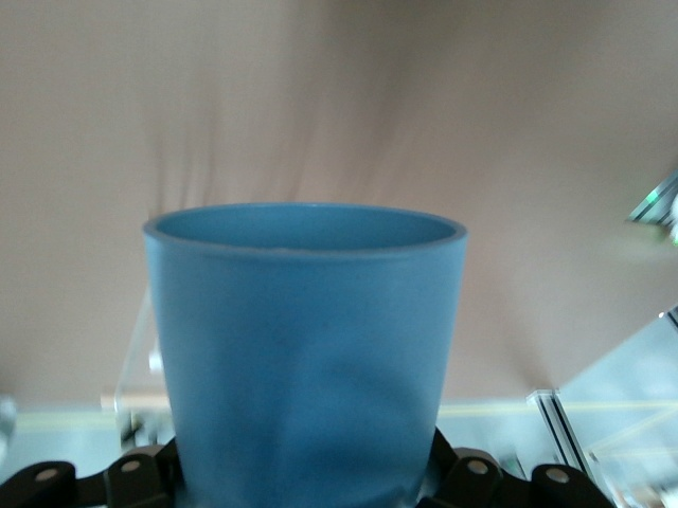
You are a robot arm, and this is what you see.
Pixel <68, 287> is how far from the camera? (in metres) 0.501 m
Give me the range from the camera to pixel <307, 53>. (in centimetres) 31.6 cm
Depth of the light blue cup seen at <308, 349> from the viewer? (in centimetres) 8.1 cm
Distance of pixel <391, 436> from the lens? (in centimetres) 9.6 cm
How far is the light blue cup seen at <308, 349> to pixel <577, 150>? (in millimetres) 433 mm
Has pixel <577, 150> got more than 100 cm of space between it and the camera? no
